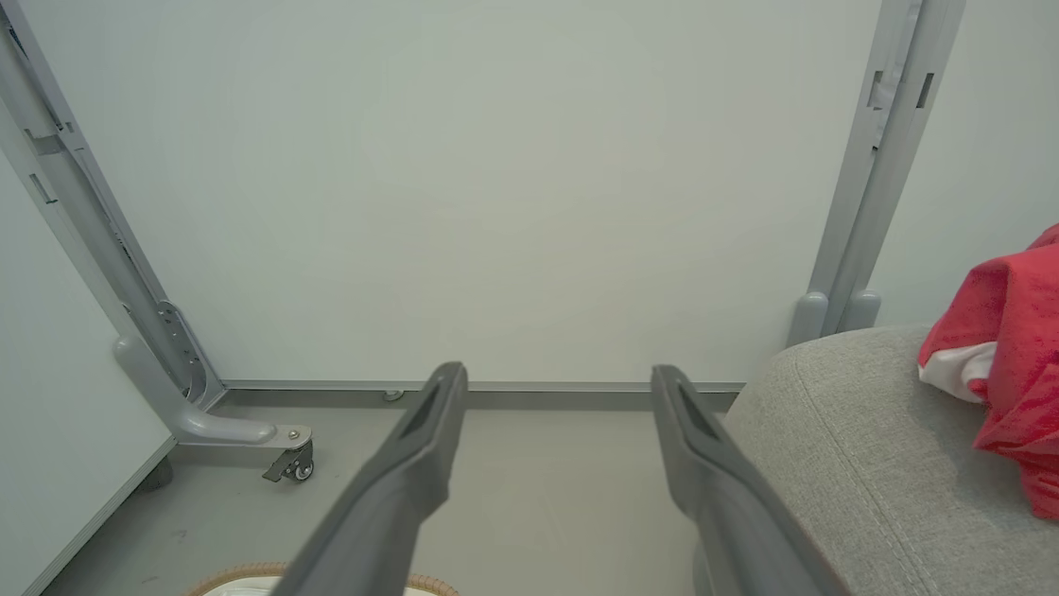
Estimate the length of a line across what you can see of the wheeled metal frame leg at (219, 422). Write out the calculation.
Physical span ≈ 27.8 cm
Opposite edges: (128, 374), (312, 471)
Span in pixels = sqrt((312 - 128)^2 + (471 - 374)^2) = 208 px
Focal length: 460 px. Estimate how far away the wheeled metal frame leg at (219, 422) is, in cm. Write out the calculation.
Depth = focal length * physical span / span in pixels = 460 * 27.8 / 208 = 61.5 cm
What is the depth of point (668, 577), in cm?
54.4
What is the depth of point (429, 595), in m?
0.408
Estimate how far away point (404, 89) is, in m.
0.521
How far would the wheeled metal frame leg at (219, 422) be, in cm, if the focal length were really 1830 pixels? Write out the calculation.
Depth = focal length * physical span / span in pixels = 1830 * 27.8 / 208 = 244.6 cm
